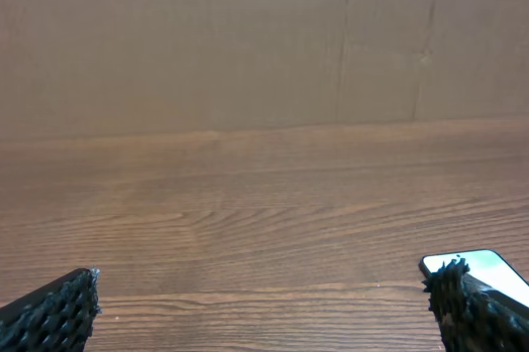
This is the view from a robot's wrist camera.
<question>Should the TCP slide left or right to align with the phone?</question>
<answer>right</answer>
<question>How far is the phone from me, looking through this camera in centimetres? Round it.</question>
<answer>29 cm</answer>
